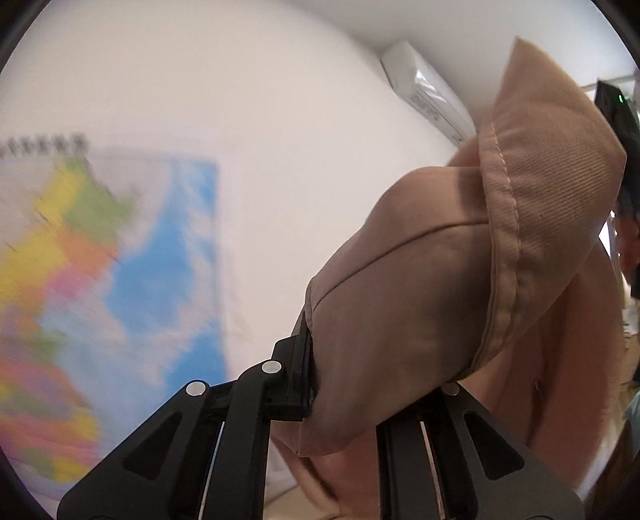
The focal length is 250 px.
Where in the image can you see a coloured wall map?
(100, 300)

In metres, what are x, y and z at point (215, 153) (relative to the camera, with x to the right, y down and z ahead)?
(-0.192, -0.196, 0.393)

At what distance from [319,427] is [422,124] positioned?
137.6 cm

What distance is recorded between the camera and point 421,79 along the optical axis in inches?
33.81

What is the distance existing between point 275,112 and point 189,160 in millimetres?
252

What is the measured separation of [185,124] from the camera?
364mm

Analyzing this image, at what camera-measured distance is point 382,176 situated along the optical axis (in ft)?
2.29

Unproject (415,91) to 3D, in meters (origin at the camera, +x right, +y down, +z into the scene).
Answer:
(0.463, -0.818, 0.924)

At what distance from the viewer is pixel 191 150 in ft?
1.20

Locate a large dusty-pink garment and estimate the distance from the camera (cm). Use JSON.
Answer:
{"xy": [460, 288], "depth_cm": 5.5}

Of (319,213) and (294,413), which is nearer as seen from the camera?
(294,413)

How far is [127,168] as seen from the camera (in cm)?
29.3

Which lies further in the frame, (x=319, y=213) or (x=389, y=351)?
(x=319, y=213)

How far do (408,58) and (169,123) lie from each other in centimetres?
115.3

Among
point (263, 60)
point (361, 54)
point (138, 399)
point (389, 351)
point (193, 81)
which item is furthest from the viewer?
point (361, 54)

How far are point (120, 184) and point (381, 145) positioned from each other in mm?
746

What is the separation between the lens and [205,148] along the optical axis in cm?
38.4

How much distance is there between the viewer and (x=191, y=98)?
377 mm

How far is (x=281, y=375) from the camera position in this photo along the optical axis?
7.6 centimetres
